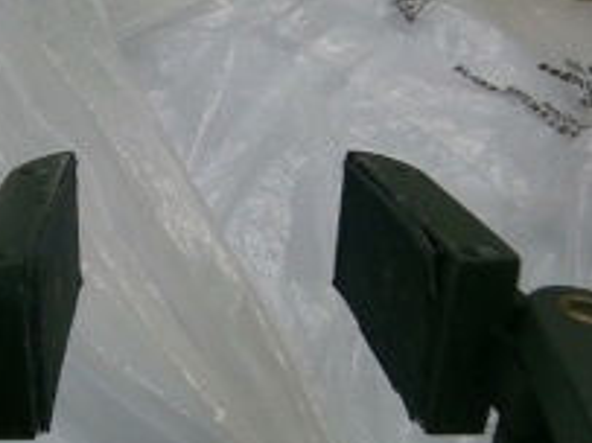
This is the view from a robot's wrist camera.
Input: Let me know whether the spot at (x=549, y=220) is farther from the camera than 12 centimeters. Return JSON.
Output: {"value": true}
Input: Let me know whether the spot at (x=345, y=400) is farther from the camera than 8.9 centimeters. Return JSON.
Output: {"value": true}
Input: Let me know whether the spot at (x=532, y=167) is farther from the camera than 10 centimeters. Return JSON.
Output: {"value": true}
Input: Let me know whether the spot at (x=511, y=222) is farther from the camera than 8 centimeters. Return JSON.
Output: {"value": true}
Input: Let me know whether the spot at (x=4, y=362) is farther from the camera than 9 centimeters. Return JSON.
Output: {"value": false}
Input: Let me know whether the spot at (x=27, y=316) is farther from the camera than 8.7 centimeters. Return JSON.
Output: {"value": false}
